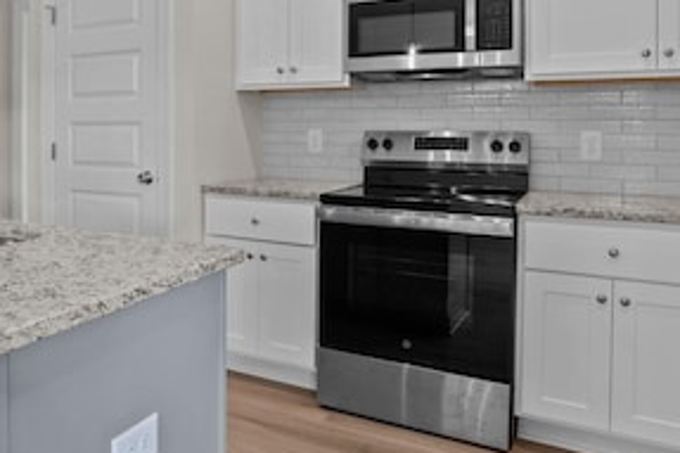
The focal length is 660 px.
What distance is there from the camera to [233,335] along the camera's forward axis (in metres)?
3.10

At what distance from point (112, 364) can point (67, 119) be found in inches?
93.9

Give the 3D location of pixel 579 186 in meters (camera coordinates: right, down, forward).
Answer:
(0.98, -0.20, 3.02)

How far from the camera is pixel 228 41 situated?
124 inches

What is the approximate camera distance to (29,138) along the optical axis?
132 inches

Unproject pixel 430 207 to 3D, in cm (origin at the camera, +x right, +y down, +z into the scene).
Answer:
(32, -9, 260)

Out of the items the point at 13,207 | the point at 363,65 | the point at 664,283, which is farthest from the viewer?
the point at 13,207

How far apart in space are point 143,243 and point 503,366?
158 centimetres

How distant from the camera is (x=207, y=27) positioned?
2955 mm

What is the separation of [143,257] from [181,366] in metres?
0.24

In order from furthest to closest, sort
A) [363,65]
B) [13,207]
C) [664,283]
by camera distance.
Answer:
[13,207]
[363,65]
[664,283]

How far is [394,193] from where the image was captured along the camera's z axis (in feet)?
9.56

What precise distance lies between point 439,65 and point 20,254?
6.46ft

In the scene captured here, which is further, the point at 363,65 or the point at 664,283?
the point at 363,65

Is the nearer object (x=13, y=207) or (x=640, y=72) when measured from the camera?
(x=640, y=72)

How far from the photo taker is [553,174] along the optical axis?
3047 millimetres

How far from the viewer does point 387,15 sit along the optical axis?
113 inches

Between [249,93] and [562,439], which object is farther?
[249,93]

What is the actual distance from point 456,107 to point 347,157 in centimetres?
59

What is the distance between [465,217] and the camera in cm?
255

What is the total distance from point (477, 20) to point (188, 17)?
1.26 metres

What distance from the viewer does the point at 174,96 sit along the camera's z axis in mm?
2943

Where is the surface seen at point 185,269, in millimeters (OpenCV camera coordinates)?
(-301, 79, 1260)
